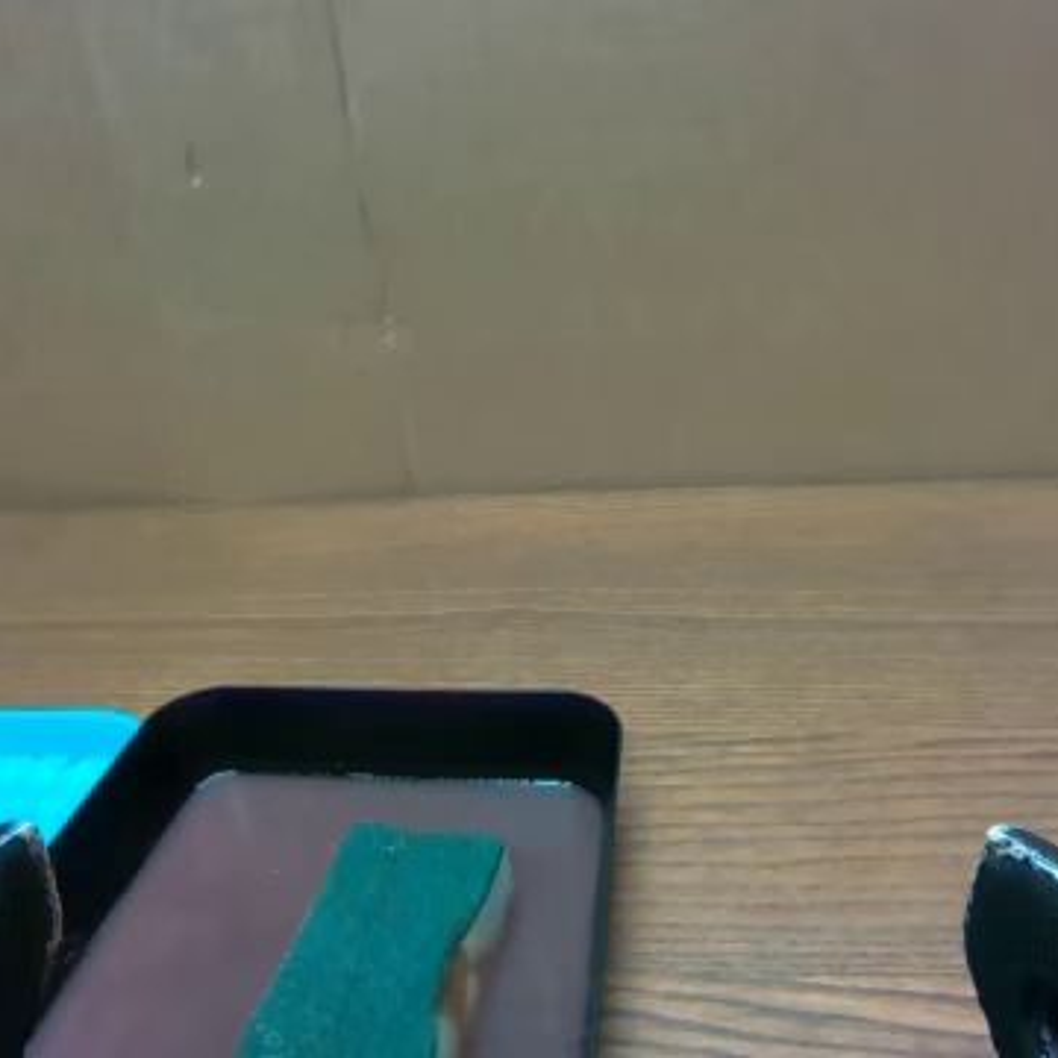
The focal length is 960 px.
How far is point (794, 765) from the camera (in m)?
0.37
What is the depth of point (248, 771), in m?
0.40
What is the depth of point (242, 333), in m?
0.62
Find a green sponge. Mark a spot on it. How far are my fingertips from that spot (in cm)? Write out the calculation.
Where the fingertips would meet: pixel (503, 875), depth ~ 9.5 cm
Green sponge: pixel (374, 988), depth ~ 26.4 cm
Ahead = object depth - fingertip depth = 26.4 - 9.5 = 16.9 cm
Right of the fingertips ~ -3.6 cm
Down from the fingertips ~ 9.4 cm
Total distance = sqrt(ahead**2 + right**2 + down**2) = sqrt(16.9**2 + (-3.6)**2 + 9.4**2) = 19.7 cm
